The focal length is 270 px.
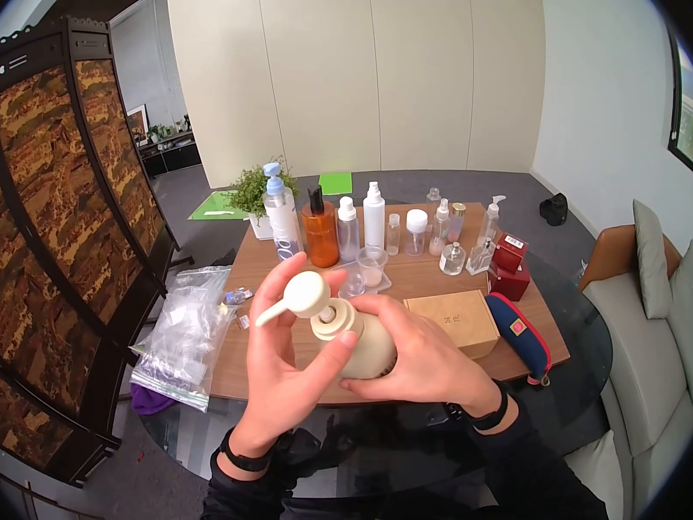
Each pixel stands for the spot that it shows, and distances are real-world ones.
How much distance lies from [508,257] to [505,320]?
123mm

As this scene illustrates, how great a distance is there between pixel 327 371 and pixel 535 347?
0.414m

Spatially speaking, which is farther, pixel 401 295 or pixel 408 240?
pixel 408 240

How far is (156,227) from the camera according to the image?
1.372 metres

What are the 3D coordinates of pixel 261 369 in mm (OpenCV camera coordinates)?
(-59, 78, 170)

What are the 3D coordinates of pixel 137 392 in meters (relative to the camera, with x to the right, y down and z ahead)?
(-0.390, 0.258, 0.340)

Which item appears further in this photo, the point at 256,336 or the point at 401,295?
the point at 401,295

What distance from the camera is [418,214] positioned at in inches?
22.38

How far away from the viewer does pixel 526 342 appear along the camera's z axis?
381 mm

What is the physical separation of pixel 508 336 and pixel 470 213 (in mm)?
455

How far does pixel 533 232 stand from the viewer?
5.227 feet

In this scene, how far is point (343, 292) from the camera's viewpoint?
554 millimetres

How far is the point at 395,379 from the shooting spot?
21.1 cm

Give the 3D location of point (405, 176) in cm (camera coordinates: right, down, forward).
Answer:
(53.8, -74.2, 226.1)

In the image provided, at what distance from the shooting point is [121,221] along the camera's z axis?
0.992 m

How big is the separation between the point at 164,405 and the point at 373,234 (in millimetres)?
566

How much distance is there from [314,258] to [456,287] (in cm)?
32.2

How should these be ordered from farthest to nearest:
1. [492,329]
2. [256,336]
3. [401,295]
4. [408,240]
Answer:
[408,240] > [401,295] > [492,329] > [256,336]

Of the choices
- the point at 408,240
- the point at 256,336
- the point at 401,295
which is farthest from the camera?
the point at 408,240

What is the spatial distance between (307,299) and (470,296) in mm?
385

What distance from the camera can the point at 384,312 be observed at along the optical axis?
211 mm

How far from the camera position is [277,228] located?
1.810 ft
